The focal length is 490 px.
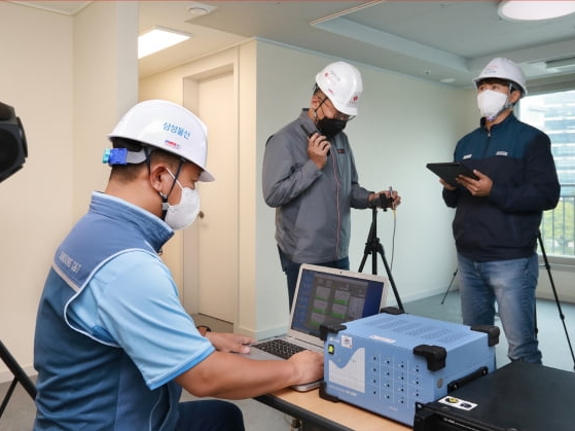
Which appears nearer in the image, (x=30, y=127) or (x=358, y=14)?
(x=30, y=127)

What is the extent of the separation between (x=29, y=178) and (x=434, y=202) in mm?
4401

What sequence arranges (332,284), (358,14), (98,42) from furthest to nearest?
(358,14) → (98,42) → (332,284)

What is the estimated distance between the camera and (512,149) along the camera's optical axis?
7.27ft

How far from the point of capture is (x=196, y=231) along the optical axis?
5029 mm

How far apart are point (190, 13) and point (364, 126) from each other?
2142mm

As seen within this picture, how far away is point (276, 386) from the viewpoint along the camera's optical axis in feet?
3.94

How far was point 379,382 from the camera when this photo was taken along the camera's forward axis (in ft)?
3.70

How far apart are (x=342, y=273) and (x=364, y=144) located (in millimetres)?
3626

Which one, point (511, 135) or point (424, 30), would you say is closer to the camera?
point (511, 135)

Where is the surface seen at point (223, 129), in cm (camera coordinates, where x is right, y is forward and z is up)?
(-60, 462, 81)

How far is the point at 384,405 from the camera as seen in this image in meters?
1.12

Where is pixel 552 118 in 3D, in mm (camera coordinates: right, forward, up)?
(3108, 5696, 1132)

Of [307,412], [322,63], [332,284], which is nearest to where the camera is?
[307,412]

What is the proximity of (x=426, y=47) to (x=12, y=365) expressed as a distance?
4382mm

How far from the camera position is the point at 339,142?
2.33 m

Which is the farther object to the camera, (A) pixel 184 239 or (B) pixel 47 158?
(A) pixel 184 239

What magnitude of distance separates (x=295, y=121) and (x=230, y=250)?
2.53 m

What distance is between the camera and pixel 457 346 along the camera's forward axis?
1.10 metres

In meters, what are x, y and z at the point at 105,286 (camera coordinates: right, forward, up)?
(-0.37, 1.01, -0.14)

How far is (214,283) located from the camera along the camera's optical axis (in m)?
4.83

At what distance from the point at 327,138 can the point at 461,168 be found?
2.02 ft

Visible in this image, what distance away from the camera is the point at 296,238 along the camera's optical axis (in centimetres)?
216
